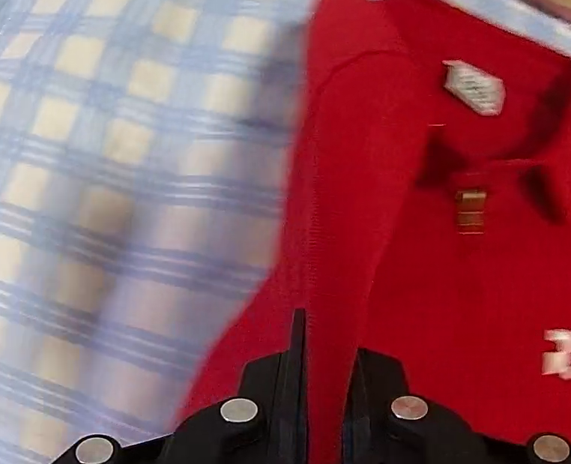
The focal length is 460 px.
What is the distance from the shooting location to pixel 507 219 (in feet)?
0.878

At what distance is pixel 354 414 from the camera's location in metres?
0.076

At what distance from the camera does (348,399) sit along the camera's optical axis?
81 millimetres

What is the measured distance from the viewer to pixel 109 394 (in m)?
0.225

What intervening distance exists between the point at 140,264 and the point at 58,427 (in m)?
0.106

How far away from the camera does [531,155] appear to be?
27.3cm

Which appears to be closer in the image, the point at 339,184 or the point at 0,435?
the point at 339,184

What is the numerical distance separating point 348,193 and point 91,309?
181 millimetres

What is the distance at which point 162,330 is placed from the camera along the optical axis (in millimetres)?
238

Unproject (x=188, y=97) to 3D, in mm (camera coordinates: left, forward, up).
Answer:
(63, 286, 86)

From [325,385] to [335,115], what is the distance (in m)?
0.080

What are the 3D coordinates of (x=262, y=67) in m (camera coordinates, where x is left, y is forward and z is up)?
(0.016, 0.296, 0.109)

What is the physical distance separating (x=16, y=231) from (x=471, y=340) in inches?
10.70

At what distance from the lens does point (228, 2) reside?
307 millimetres

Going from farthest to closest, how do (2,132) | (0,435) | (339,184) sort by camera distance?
(2,132) → (0,435) → (339,184)

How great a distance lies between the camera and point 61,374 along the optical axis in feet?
0.748

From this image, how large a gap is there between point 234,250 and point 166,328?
5.7 cm

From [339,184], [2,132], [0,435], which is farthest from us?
[2,132]

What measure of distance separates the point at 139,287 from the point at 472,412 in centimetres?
19.1

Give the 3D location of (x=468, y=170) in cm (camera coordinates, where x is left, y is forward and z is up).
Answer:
(-11.0, 26.3, 3.6)

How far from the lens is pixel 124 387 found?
8.93 inches

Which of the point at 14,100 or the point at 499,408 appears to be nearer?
the point at 499,408

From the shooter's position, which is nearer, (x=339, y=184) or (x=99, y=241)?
(x=339, y=184)
